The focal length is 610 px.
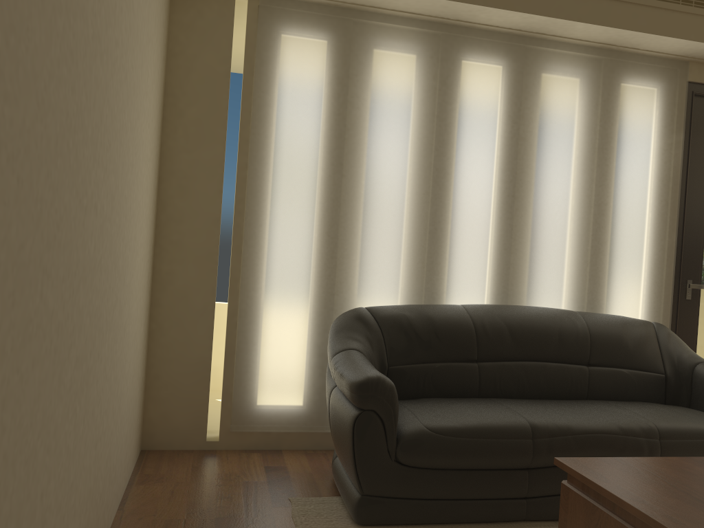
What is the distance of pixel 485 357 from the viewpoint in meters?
3.32

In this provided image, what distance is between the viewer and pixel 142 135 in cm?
261

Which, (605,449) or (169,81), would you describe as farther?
(169,81)

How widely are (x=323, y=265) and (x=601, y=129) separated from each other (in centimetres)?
200

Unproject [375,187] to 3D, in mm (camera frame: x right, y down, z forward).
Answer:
(140, -453, 3606)

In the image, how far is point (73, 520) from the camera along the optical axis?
5.64 feet

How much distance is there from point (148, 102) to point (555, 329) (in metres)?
2.44

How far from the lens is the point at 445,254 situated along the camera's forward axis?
146 inches

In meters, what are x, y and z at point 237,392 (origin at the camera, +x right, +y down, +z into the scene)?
(-0.65, 0.73, 3.46)

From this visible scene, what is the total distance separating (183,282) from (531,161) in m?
2.23

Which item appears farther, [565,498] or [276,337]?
[276,337]

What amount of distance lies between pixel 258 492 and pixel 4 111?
232cm

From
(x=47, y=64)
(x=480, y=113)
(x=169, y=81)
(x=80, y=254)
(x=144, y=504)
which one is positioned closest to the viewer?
(x=47, y=64)

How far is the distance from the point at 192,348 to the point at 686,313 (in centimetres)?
324

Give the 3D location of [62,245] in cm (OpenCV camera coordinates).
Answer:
(-67, -4, 140)

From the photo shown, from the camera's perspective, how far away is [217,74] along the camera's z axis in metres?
3.42

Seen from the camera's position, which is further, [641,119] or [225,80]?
[641,119]

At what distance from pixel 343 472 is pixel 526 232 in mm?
1892

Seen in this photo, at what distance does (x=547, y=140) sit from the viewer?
3.84 meters

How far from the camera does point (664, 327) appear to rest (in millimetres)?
3748

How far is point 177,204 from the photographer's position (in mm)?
3387

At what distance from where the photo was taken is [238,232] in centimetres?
346

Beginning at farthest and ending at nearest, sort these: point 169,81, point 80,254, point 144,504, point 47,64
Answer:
point 169,81, point 144,504, point 80,254, point 47,64
